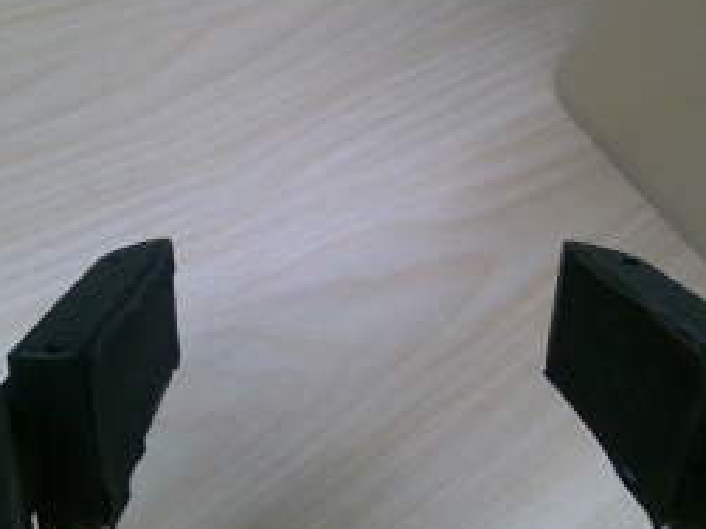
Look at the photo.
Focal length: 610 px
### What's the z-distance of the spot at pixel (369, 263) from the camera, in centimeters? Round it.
19

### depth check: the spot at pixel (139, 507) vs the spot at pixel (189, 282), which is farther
spot at pixel (189, 282)

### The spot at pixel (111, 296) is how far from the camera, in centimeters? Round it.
8

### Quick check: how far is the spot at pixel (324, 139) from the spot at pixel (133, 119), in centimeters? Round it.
7

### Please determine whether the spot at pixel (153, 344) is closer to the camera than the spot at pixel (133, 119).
yes

